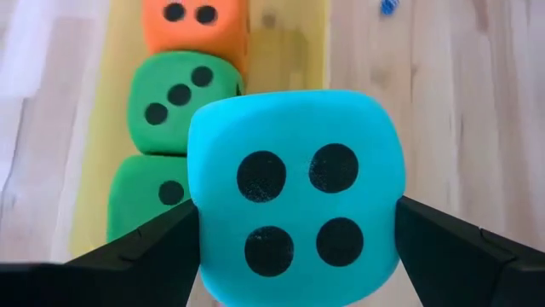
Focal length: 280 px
the orange-red die at (201, 26) gripper-relative location:
7 cm left, 8 cm up, 13 cm forward
the shallow yellow tray at (288, 20) camera range:
30 cm
left/right shift for the green die at (150, 188):
9 cm left
approach-axis distance from fingertips to the green die at (150, 188):
7 cm
